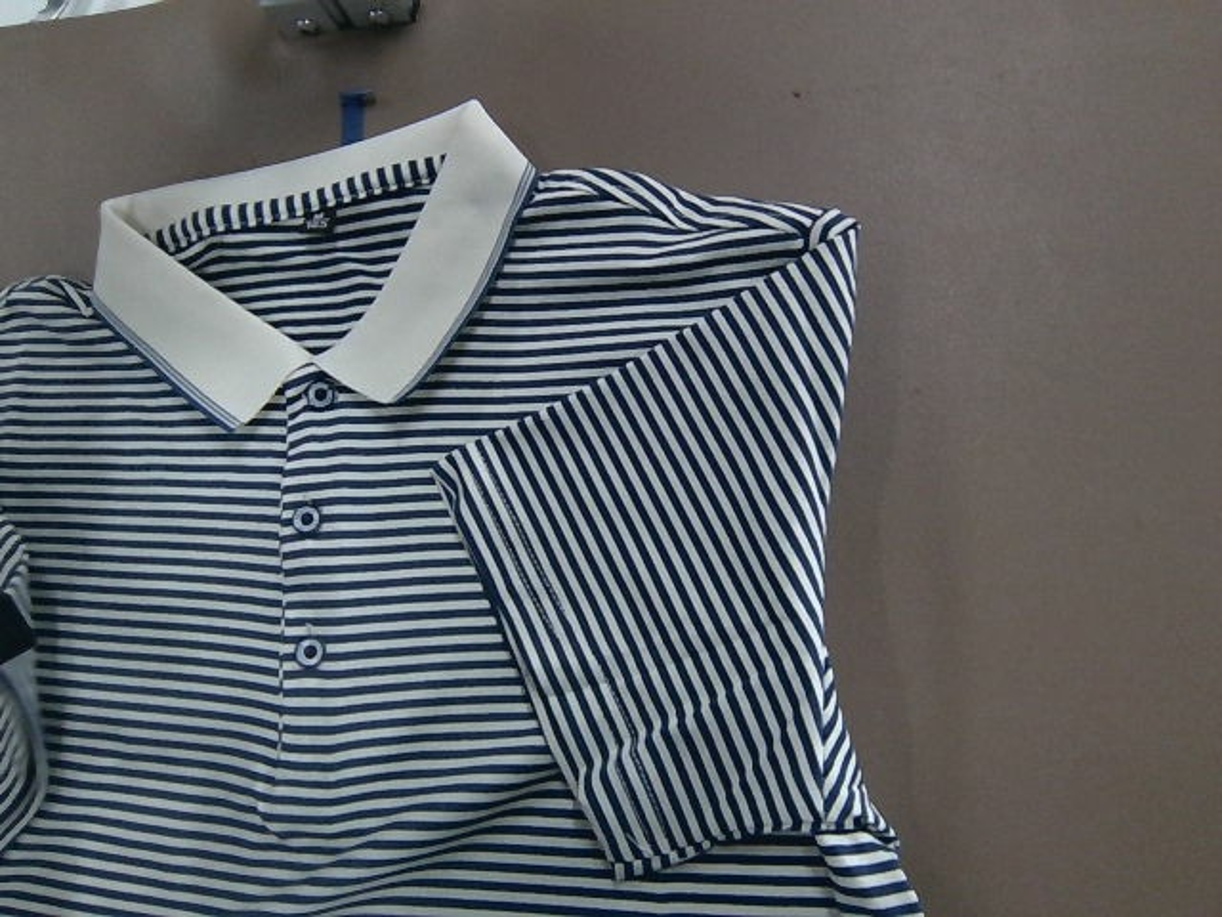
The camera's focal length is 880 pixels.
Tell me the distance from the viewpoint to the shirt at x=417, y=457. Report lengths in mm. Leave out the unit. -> 344
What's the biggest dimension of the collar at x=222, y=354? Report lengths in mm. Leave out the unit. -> 165
